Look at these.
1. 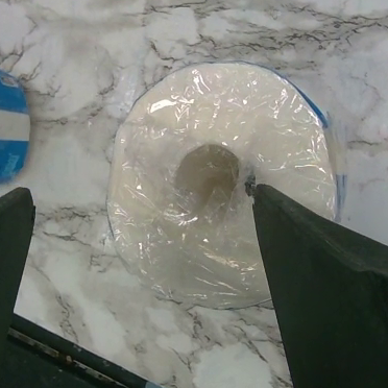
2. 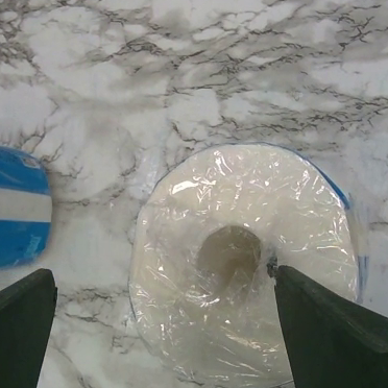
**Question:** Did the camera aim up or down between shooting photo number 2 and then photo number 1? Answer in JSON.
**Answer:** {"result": "down"}

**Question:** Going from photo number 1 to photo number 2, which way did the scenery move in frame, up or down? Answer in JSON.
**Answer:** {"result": "down"}

